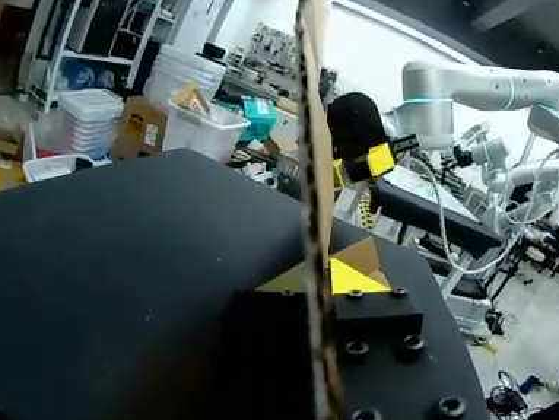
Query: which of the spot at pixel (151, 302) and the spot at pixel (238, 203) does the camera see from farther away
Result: The spot at pixel (238, 203)
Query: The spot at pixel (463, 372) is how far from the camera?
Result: About 13.2 inches
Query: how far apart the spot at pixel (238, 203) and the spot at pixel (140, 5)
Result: About 142.8 inches
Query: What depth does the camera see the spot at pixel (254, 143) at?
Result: About 67.4 inches
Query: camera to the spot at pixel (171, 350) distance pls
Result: About 10.1 inches
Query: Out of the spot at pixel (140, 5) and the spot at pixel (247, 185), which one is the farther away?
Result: The spot at pixel (140, 5)
